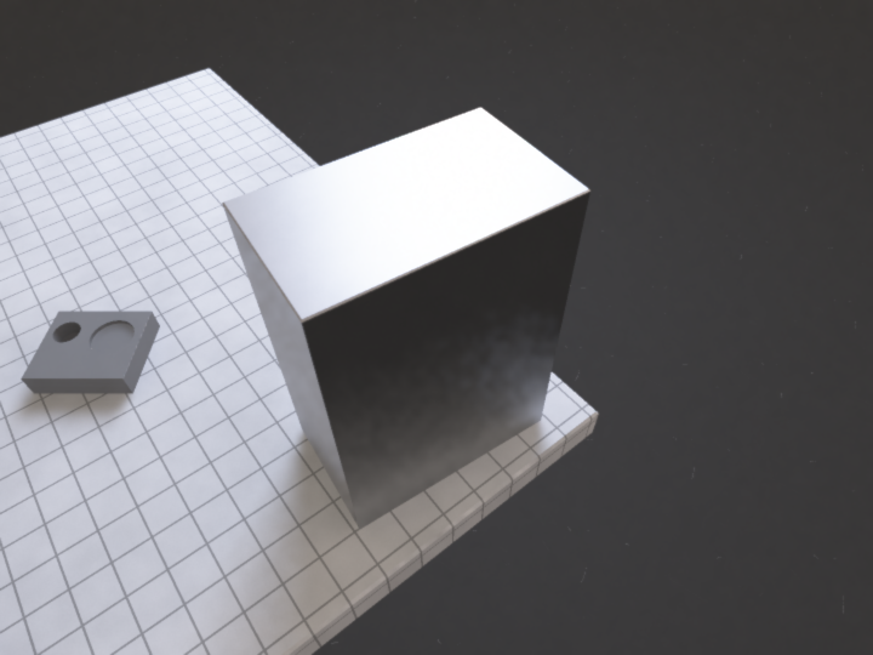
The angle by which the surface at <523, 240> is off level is 90 deg.
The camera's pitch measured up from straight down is 40 deg.
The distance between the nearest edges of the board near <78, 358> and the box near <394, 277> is 5 inches.
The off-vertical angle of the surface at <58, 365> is 90 deg.
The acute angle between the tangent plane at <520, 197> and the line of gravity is 90 deg.
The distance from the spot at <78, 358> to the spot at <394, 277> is 13 inches.
